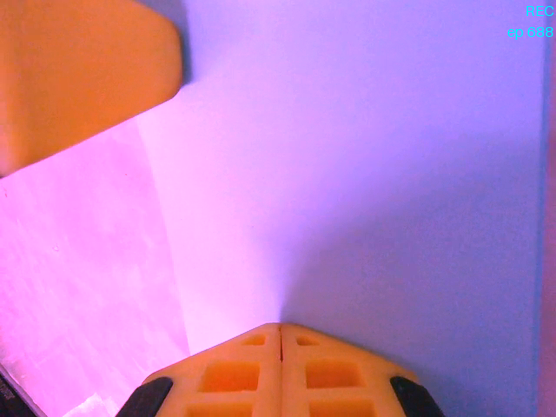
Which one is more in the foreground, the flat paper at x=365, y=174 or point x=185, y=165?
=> flat paper at x=365, y=174
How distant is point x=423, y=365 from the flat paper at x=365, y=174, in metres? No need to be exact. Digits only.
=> 0.04
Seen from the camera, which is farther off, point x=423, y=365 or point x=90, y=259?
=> point x=90, y=259
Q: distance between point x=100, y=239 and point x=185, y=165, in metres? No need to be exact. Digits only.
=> 0.07
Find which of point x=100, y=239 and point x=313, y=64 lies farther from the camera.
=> point x=100, y=239
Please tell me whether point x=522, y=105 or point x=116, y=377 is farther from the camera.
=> point x=116, y=377
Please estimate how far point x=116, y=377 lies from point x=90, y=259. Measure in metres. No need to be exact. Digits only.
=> 0.06
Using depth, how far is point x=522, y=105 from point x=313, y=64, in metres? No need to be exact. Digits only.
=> 0.04
